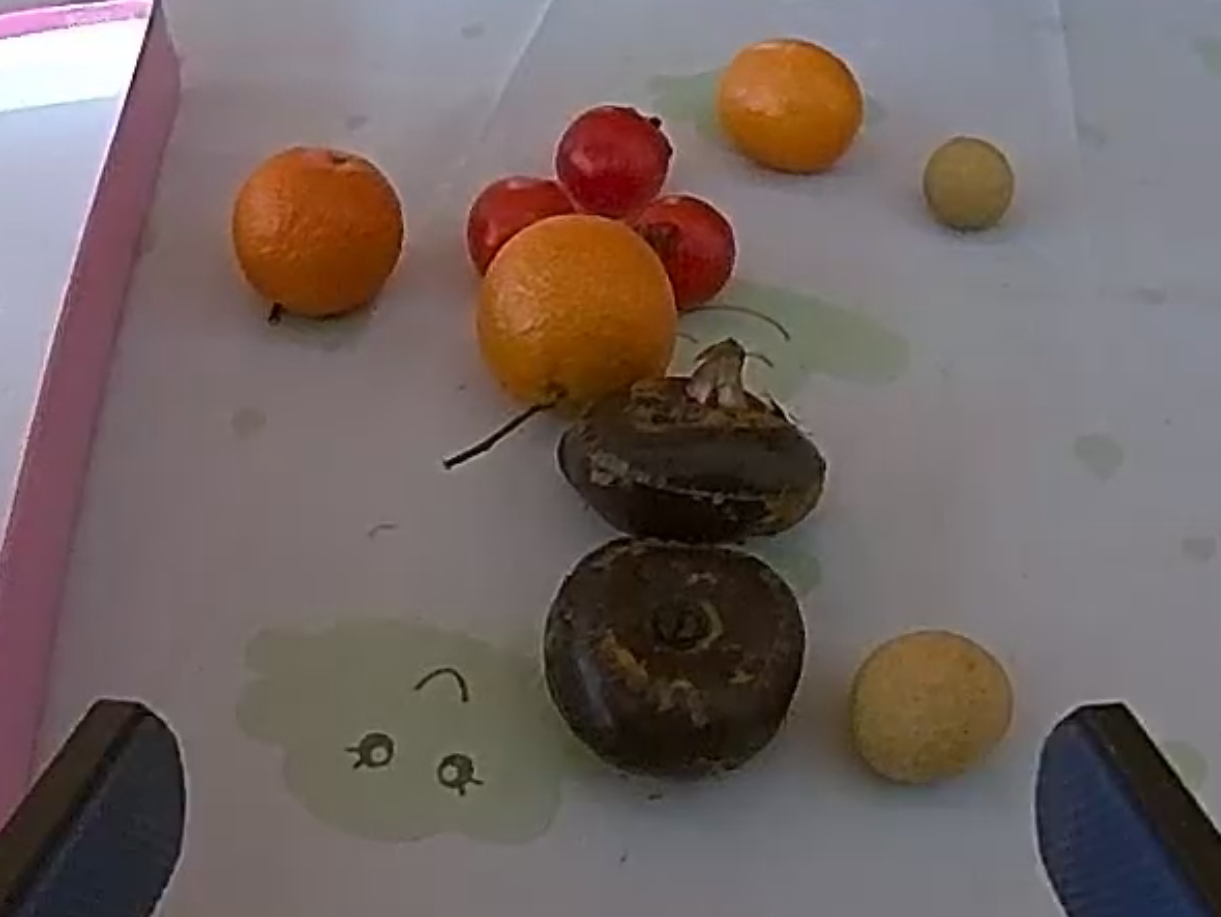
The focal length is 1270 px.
Question: Which word wrongly describes where the dark fruit at (673, 657) is relative to the round fruit at (317, 218), right or left?
Answer: left

Question: Would a coin placed midway between the round fruit at (317, 218) and the dark fruit at (673, 657) be on the left of the dark fruit at (673, 657) in the photo?
Answer: yes

Question: If a printer prints this photo starting from its top edge, which of the orange at (570, 311) or the dark fruit at (673, 657) gets printed first?
Answer: the orange

